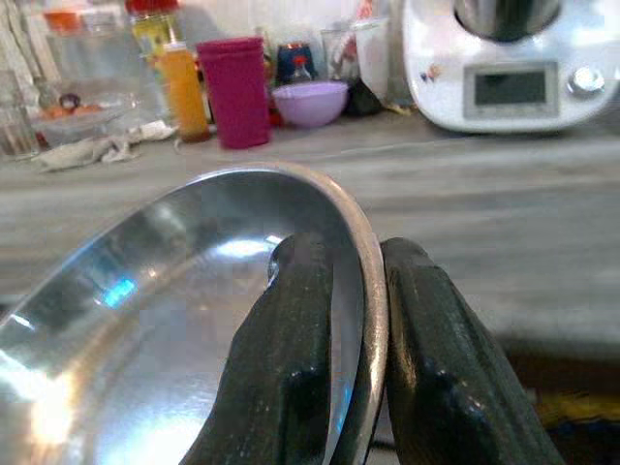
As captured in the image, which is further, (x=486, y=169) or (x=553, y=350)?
(x=486, y=169)

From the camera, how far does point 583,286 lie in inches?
10.17

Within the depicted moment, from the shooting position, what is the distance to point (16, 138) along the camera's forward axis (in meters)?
0.70

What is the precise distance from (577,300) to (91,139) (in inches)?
28.01

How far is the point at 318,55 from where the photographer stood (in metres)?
0.77

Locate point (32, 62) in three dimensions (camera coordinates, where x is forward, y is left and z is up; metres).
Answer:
(0.904, 0.635, 0.374)

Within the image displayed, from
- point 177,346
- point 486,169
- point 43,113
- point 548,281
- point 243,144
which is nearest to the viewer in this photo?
point 177,346

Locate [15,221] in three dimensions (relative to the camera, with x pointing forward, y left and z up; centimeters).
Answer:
(44.7, 33.4, 0.4)

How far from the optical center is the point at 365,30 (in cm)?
71.2

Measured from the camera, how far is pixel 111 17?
2.700 feet

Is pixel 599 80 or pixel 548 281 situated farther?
pixel 599 80

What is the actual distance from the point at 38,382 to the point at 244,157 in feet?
1.49

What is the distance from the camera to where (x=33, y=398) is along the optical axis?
15.7 cm

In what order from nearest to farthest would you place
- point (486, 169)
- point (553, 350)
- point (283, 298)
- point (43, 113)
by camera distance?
point (283, 298) < point (553, 350) < point (486, 169) < point (43, 113)

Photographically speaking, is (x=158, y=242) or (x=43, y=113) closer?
(x=158, y=242)

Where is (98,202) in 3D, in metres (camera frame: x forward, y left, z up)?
(0.475, 0.256, 0.027)

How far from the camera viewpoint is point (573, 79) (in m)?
0.50

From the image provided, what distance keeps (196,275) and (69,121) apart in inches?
28.05

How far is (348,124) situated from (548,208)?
15.39 inches

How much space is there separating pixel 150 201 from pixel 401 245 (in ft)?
0.45

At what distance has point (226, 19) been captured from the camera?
807 millimetres

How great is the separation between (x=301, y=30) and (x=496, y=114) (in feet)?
1.42

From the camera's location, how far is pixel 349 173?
0.48m
